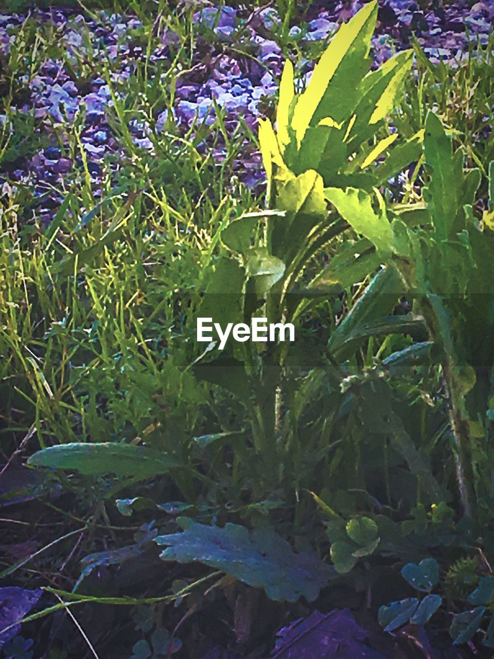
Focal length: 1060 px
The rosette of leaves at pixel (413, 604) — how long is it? 3.0 cm
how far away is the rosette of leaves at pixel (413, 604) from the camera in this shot 39.1 cm
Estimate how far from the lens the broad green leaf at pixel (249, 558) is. 40.9 cm
